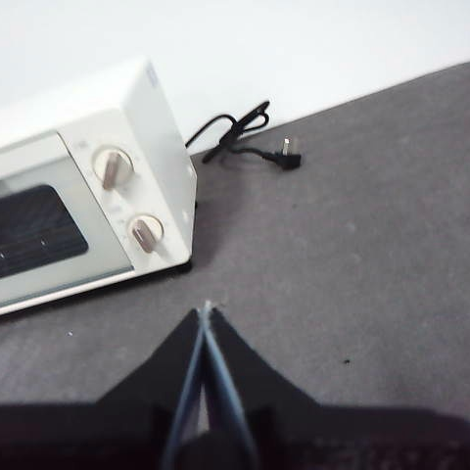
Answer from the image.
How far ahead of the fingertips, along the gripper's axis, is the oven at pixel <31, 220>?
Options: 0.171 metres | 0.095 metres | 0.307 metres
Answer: 0.307 metres
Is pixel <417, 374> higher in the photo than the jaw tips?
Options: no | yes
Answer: no
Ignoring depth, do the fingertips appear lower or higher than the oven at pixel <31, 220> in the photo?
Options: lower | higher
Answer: lower
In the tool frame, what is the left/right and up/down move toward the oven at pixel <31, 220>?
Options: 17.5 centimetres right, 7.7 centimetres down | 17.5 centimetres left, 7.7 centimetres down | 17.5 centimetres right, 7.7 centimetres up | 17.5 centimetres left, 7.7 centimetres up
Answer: 17.5 centimetres left, 7.7 centimetres down
